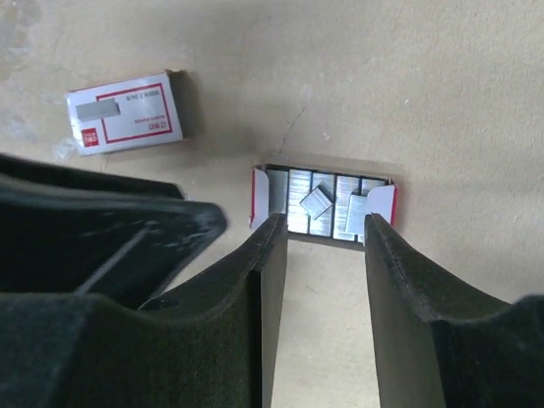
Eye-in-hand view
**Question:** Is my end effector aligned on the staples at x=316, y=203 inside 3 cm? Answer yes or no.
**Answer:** no

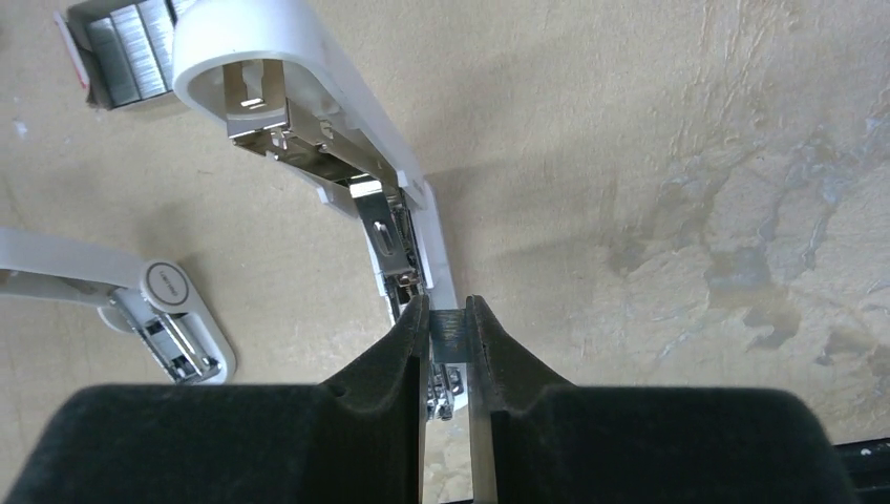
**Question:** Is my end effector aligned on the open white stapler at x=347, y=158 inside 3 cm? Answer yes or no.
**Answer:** no

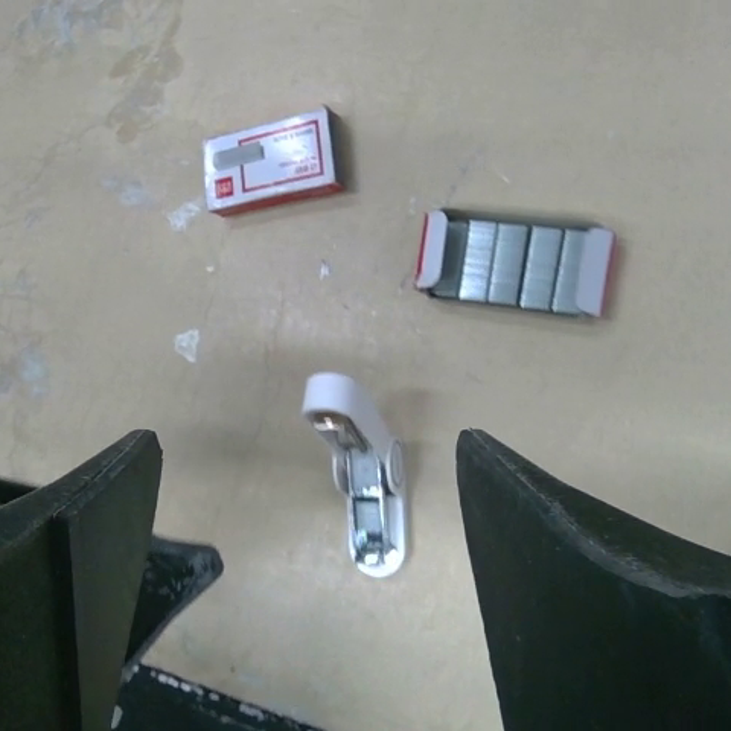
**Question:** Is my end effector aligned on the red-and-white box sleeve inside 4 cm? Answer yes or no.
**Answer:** no

